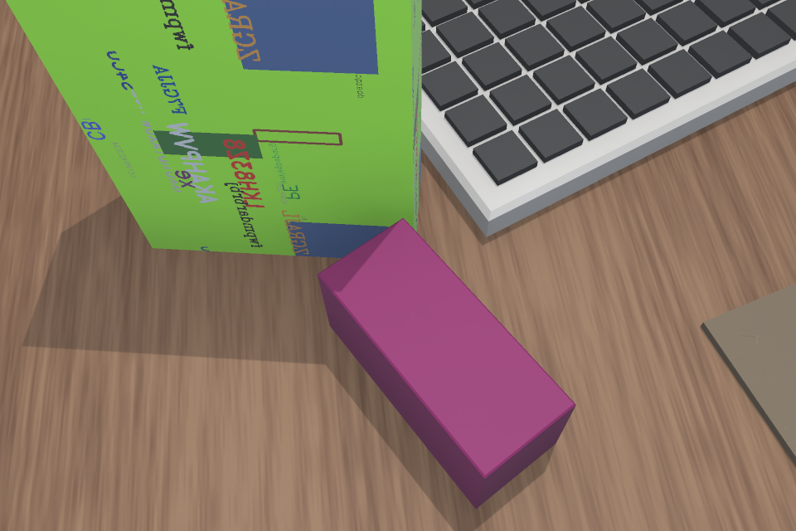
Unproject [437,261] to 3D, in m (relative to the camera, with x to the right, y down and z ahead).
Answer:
(0.011, -0.001, 0.220)

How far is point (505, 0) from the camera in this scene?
0.983 ft

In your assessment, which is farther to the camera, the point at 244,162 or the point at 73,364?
the point at 73,364

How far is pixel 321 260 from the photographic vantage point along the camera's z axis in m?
0.263

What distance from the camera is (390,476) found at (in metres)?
0.226

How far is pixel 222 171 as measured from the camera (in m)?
0.223

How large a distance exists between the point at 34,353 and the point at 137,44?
0.392ft

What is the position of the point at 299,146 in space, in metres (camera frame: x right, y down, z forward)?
(-0.027, -0.033, 0.210)

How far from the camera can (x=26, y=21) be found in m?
0.177

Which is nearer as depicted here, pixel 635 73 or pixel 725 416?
pixel 725 416

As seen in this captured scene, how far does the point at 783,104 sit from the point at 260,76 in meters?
0.209

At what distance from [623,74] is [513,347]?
0.131 meters

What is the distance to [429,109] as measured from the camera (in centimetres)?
27.7

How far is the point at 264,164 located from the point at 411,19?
6.9 cm

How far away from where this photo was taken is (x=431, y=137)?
272mm

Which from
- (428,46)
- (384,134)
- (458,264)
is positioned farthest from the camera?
(428,46)

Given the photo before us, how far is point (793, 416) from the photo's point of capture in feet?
0.750
